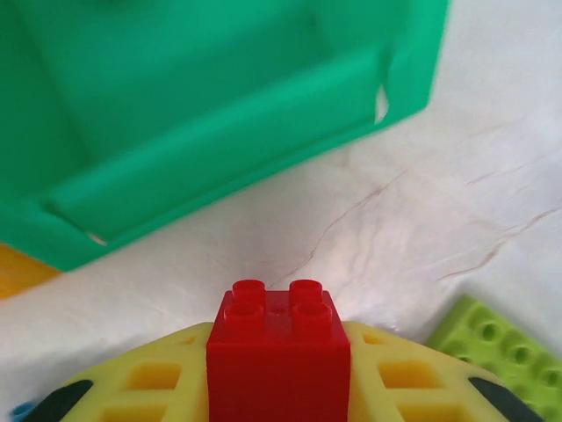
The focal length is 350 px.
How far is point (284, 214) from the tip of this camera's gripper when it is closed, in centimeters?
5.5

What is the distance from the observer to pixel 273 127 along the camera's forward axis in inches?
3.53

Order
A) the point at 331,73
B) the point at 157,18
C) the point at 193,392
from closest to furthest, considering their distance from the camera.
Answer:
the point at 193,392, the point at 331,73, the point at 157,18

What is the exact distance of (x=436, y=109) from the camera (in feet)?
0.436

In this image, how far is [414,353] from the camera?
0.234ft

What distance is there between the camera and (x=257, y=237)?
0.136 meters

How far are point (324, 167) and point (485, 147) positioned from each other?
0.210ft

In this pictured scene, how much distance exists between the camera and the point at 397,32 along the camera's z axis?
0.269 feet

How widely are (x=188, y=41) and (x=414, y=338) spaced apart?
0.147 metres

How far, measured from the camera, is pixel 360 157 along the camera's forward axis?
13.4 cm

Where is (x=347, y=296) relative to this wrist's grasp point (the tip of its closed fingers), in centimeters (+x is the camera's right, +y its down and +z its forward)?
(2.8, -0.1, 4.7)

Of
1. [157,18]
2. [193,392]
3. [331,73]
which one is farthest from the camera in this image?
[157,18]

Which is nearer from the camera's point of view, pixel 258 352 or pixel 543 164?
pixel 258 352

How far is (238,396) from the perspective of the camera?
71 millimetres

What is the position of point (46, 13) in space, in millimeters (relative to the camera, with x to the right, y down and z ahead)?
(-82, -71, 122)

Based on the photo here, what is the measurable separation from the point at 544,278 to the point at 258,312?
13.2 centimetres

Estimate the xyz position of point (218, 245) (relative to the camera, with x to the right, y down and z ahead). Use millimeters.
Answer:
(-23, 13, 136)

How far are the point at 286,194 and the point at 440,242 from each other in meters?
0.065

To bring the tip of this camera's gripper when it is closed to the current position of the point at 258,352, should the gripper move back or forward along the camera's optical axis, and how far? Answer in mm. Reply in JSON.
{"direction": "back", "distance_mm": 23}

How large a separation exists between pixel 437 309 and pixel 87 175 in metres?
0.136

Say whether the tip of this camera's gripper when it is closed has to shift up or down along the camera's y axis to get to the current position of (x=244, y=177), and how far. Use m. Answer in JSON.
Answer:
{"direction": "up", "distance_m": 0.045}

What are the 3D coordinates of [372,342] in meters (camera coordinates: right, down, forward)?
(0.022, 0.030, 0.079)

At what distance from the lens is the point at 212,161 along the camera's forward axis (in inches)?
3.59

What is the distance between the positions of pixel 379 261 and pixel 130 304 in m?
0.102

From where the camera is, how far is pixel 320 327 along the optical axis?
2.85 inches

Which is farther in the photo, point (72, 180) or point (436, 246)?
point (436, 246)

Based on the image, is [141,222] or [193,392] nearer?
[193,392]
